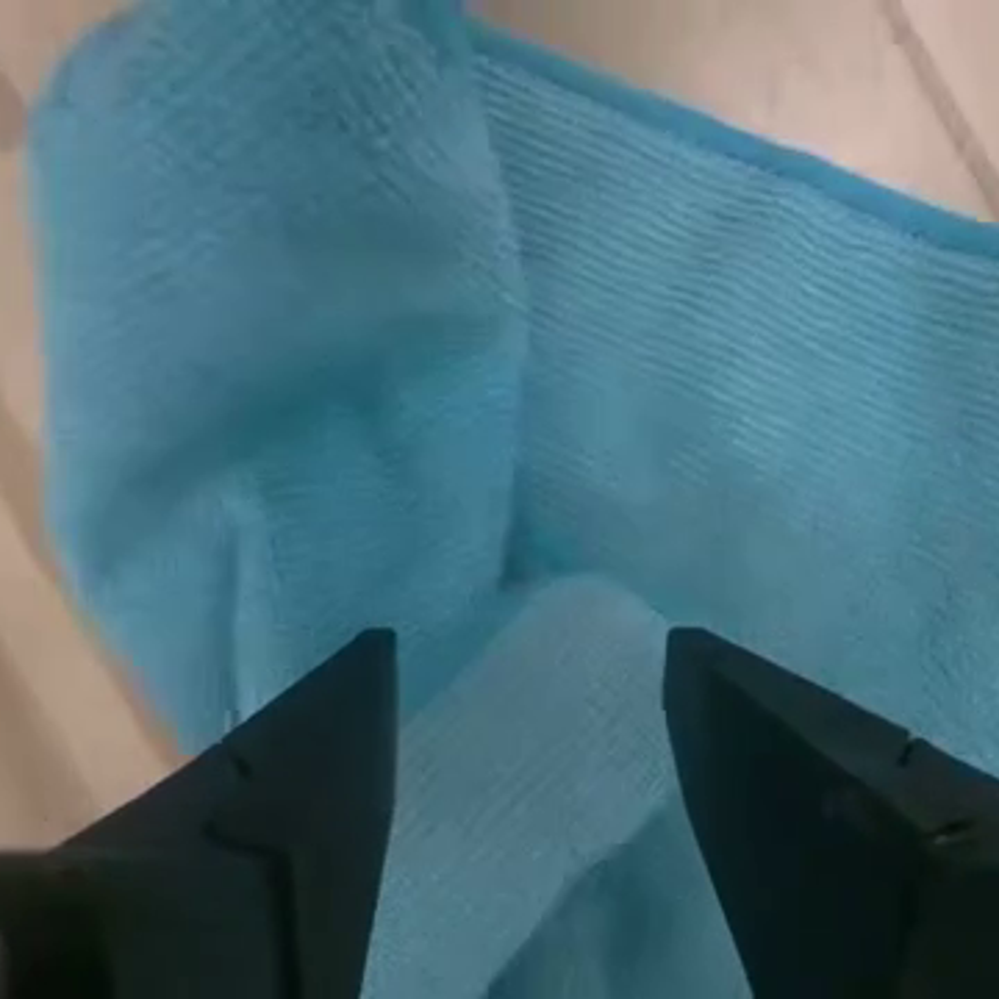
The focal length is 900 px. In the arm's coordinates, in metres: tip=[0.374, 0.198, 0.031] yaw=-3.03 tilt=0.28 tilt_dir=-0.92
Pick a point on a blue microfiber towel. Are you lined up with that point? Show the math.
Blue microfiber towel: pixel (539, 378)
Where the gripper would land: (543, 594)
Error right in the image ≈ -0.001 m
Error up in the image ≈ 0.034 m
Image right, in the arm's axes = (cos(yaw), sin(yaw)) = (cos(-3.03), sin(-3.03)) = (-0.994, -0.111)
Image up, in the arm's axes = (-sin(yaw), cos(yaw)) = (0.111, -0.994)
Move = error right × image right + error up × image up = -0.001 × (-0.994, -0.111) + 0.034 × (0.111, -0.994) = (0.005, -0.034) m
Target = tip + move = (0.374, 0.198) + (0.005, -0.034) = (0.379, 0.164) m
Distance to move = √(0.005² + (-0.034)²) = 0.034 m
Lined up (within 0.02 m)? 0.034 ≥ 0.02, so no
